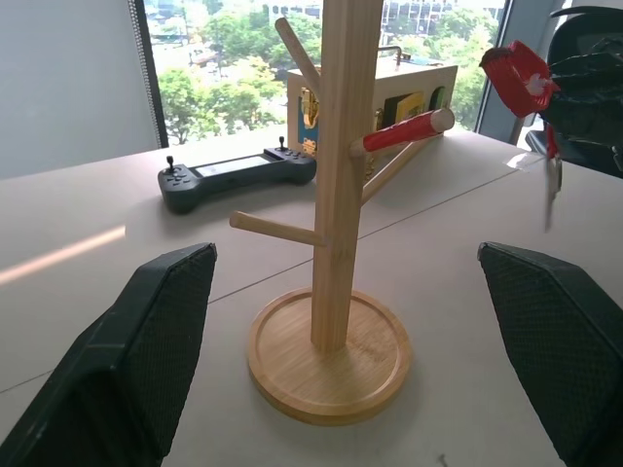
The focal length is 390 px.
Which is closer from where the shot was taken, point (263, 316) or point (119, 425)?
point (119, 425)

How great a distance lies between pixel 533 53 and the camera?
0.508 ft

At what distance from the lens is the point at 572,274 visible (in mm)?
71

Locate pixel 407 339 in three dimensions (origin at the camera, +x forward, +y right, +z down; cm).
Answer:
(30.0, 7.4, 8.2)

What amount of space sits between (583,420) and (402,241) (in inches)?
14.77

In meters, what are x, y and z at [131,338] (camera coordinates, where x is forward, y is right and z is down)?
(0.060, -0.028, 0.016)

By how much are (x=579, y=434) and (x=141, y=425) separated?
73mm

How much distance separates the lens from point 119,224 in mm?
452

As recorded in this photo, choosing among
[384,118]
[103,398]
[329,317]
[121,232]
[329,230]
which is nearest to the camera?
[103,398]

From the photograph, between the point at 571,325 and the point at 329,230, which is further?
the point at 329,230

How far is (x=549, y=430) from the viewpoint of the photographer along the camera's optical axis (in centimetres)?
7.4

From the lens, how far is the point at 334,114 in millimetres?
190

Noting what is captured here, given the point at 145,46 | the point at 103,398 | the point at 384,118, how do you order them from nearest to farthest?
the point at 103,398
the point at 384,118
the point at 145,46

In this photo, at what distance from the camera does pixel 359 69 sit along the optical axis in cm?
18.2

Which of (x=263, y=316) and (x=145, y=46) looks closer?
(x=263, y=316)

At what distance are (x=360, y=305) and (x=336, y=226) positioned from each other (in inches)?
5.14

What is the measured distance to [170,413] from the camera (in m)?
0.072

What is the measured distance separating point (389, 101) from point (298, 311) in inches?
14.80

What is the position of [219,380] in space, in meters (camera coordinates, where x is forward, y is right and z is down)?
(0.272, -0.065, 0.104)

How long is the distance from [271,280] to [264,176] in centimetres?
19.8

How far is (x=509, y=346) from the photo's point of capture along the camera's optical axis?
9.2 centimetres

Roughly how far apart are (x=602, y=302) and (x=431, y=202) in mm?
470

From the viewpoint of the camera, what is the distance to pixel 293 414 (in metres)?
0.248
